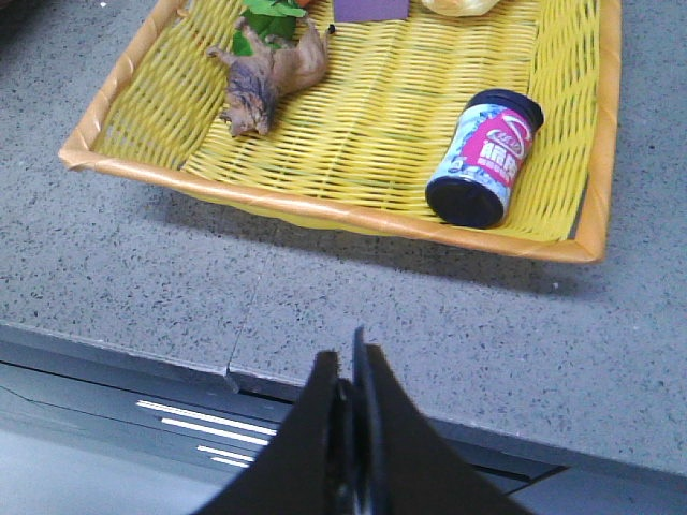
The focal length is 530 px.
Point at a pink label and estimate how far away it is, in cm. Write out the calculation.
Pixel: (497, 147)
Opposite edges: (476, 129), (524, 157)
Span in pixels = √((524 - 476)² + (157 - 129)²) = 56 px
Physical span ≈ 3.4 cm
Distance from the camera = focal length × physical span / span in pixels = 530 × 3.4 / 56 = 32.2 cm
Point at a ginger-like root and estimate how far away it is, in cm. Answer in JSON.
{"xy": [271, 74], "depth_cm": 35.9}
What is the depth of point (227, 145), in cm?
36.7
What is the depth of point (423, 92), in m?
0.394
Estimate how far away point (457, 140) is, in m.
0.317
